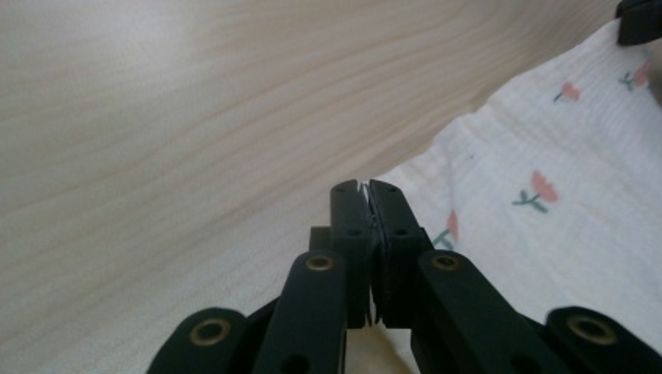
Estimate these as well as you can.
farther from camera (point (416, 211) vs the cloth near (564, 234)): the cloth near (564, 234)
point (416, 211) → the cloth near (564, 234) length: 8.2 centimetres
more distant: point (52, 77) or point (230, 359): point (52, 77)
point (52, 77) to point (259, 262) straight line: 11.3 centimetres
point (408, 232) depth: 7.8 centimetres
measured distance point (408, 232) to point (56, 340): 9.9 centimetres
